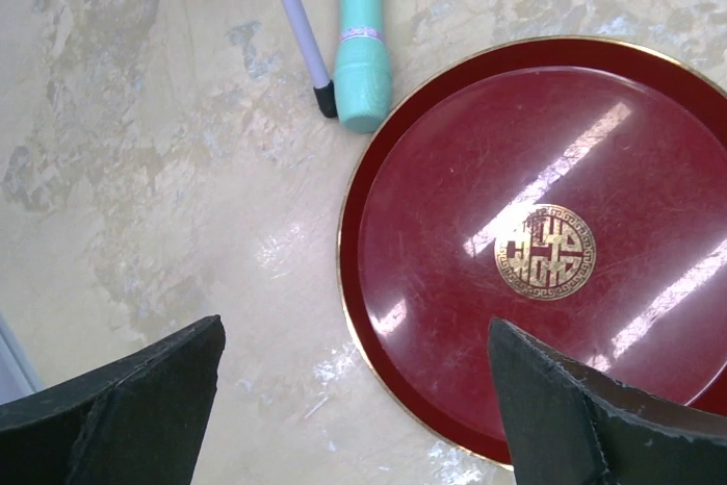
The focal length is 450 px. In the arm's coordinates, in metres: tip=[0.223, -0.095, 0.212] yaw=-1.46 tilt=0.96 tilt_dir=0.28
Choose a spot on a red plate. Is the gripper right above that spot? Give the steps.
Red plate: pixel (569, 203)
Where the gripper would land: (427, 311)
Error right in the image ≈ 0.104 m
Error up in the image ≈ 0.079 m
Image right, in the arm's axes = (cos(yaw), sin(yaw)) = (cos(-1.46), sin(-1.46)) = (0.111, -0.994)
Image up, in the arm's axes = (-sin(yaw), cos(yaw)) = (0.994, 0.111)
Move = error right * image right + error up * image up = 0.104 * (0.111, -0.994) + 0.079 * (0.994, 0.111) = (0.090, -0.095) m
Goal = tip + move = (0.223, -0.095) + (0.090, -0.095) = (0.313, -0.190) m
Length of the move = sqrt(0.090^2 + (-0.095)^2) = 0.131 m
Lined up (within 0.02 m)? 0.131 >= 0.02, so no
